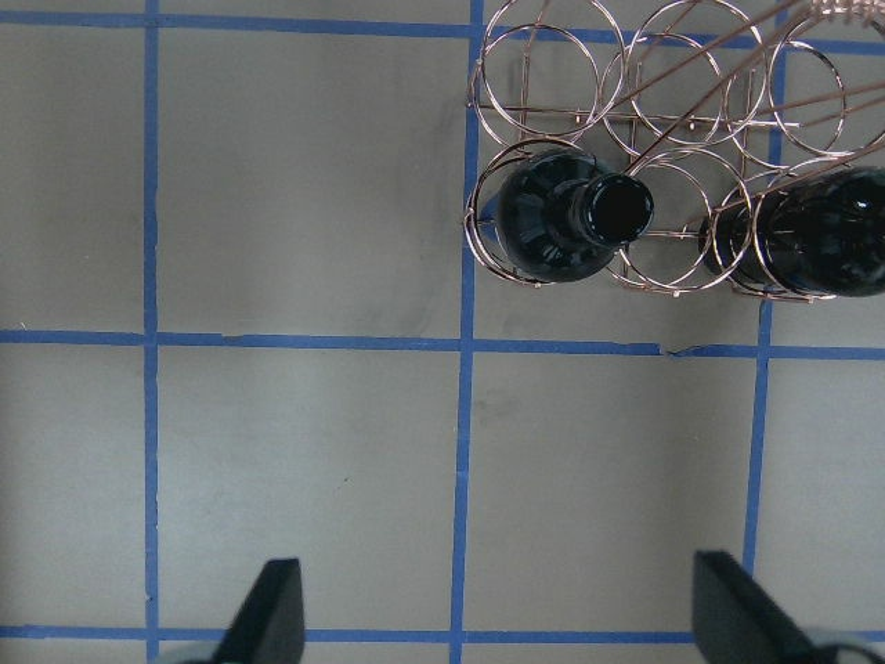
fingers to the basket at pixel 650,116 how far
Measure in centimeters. 42.6 centimeters
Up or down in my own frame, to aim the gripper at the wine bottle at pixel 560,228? up
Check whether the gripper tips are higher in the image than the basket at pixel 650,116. no
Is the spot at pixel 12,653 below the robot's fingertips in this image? yes
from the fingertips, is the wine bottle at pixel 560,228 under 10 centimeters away no
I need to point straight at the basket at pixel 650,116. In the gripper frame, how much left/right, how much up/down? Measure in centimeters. 14.5 centimeters right, 19.3 centimeters up
